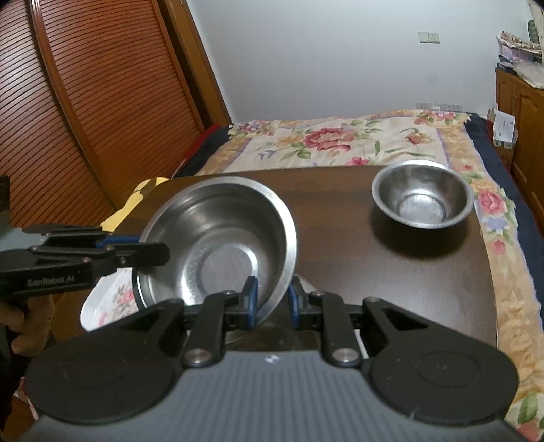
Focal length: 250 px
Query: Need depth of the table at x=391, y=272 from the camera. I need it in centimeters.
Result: About 23.9 cm
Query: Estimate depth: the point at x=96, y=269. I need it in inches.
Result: About 5.2 in
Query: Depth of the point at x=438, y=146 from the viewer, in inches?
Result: About 33.5 in
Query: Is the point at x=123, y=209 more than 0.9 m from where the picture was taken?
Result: No
